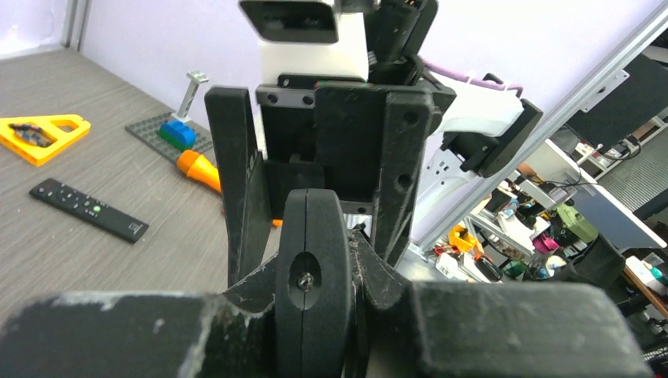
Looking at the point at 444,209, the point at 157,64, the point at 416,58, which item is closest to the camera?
the point at 416,58

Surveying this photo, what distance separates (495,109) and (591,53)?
0.483 meters

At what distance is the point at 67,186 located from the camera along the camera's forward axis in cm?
49.7

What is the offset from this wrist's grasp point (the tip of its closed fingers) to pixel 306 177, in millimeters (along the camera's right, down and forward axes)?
(-13, -26, 59)

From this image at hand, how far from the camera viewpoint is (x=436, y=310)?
3.3cm

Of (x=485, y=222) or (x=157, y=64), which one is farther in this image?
(x=485, y=222)

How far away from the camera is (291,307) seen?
0.068 meters

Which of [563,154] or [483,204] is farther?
[483,204]

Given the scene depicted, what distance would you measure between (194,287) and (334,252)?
0.508 metres

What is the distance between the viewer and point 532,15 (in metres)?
0.676

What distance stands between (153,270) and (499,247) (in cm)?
125.5

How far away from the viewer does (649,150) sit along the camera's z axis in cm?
360.0

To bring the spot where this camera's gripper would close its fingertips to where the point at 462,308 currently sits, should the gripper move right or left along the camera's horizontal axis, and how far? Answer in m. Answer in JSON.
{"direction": "right", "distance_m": 0.016}

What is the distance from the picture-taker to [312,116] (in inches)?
7.77

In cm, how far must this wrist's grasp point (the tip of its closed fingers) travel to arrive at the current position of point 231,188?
6.4

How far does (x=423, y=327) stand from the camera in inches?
1.34

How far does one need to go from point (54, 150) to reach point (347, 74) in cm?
56.4

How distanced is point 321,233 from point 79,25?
0.981m

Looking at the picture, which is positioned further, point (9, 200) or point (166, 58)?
point (166, 58)

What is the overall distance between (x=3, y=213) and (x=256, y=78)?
52.4 centimetres

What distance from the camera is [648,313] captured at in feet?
8.896

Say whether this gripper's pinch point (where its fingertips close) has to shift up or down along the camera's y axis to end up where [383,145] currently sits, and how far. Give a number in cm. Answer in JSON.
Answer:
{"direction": "up", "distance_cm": 4.1}

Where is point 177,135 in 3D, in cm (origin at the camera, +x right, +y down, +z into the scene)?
(-31.4, -11.0, 68.1)

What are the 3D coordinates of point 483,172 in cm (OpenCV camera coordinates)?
(21.9, -2.6, 49.6)

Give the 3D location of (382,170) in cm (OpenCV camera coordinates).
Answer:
(2.5, -1.0, 17.5)

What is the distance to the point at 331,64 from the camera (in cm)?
18.0

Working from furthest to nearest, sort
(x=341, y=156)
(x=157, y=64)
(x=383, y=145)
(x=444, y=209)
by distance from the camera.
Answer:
(x=444, y=209) > (x=157, y=64) > (x=341, y=156) > (x=383, y=145)
